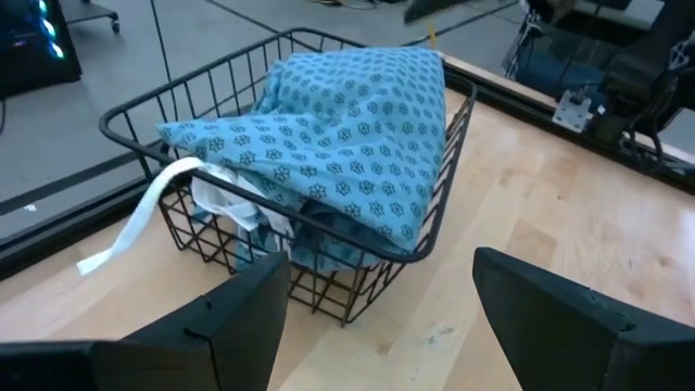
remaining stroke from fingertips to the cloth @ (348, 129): 158 millimetres
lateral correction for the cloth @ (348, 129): Left
